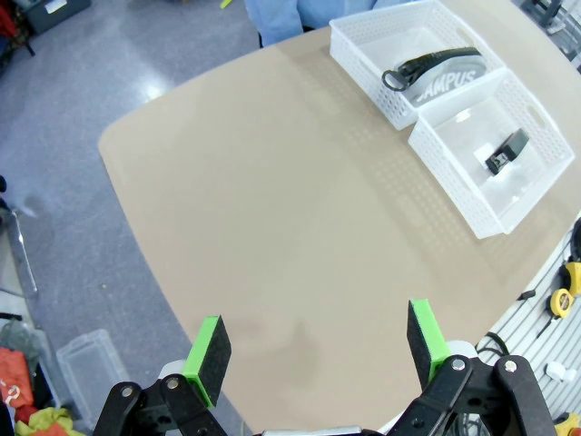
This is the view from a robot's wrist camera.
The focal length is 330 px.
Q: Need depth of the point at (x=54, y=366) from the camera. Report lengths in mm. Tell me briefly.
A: The depth of the point at (x=54, y=366) is 1053 mm.
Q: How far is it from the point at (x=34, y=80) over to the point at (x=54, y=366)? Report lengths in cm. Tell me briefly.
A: Measured point to point, the point at (x=34, y=80) and the point at (x=54, y=366) are 177.5 cm apart.
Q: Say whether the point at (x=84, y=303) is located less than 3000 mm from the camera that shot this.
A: Yes
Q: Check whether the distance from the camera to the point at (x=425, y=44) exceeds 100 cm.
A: No
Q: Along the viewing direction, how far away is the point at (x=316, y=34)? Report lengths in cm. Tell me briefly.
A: Looking through the camera, the point at (x=316, y=34) is about 55.7 cm away.
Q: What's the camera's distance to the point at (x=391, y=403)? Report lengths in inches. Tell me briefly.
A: The point at (x=391, y=403) lies at roughly 15.0 in from the camera.
